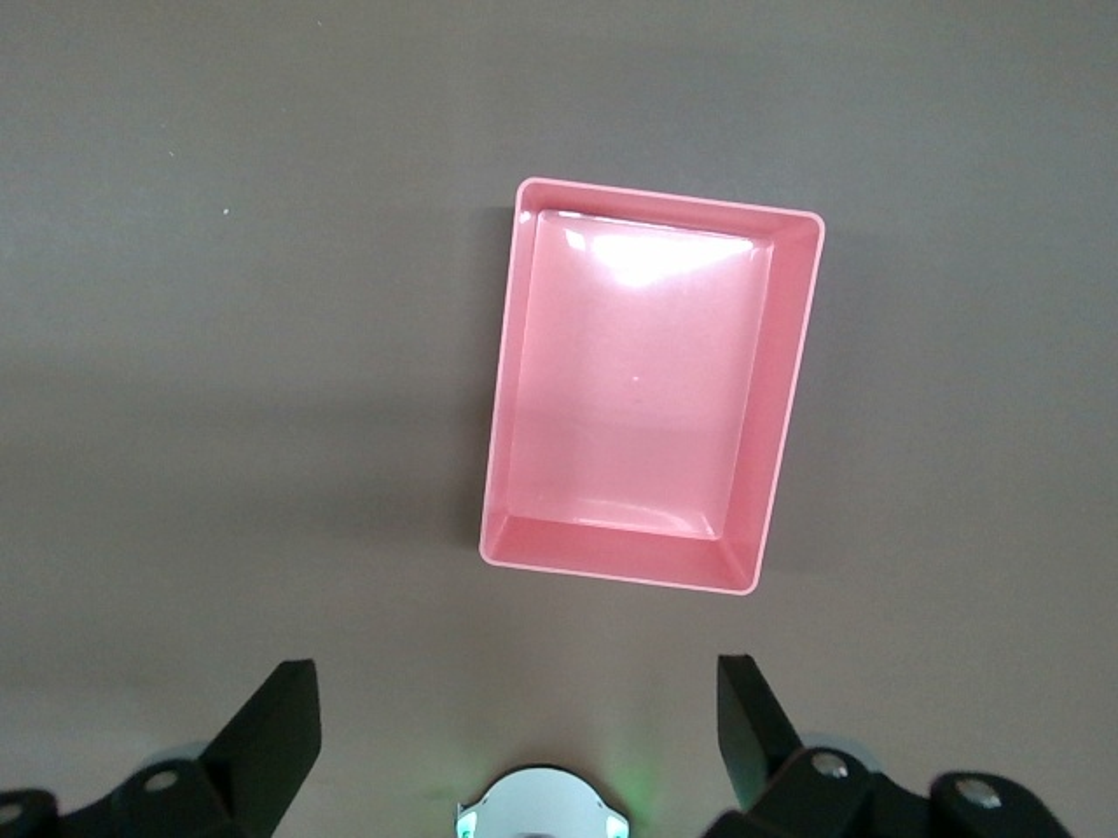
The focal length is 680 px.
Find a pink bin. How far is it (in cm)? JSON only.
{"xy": [657, 306], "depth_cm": 63.3}
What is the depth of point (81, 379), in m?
0.663
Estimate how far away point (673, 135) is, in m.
0.602
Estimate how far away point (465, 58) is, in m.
0.594
